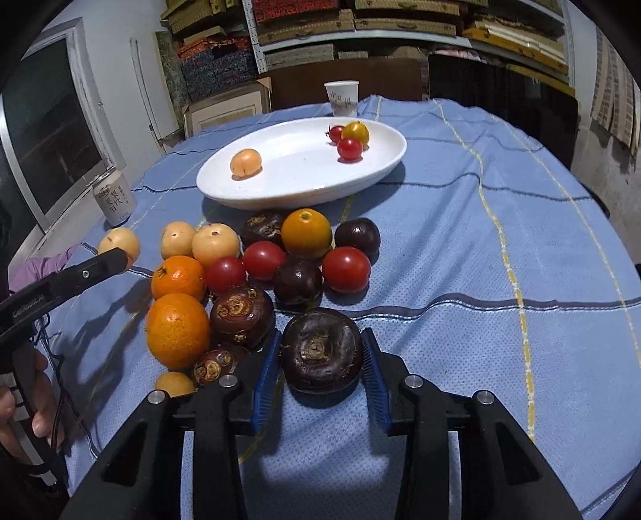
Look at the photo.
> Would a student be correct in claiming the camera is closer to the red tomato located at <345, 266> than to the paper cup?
yes
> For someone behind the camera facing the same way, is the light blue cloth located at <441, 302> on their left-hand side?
no
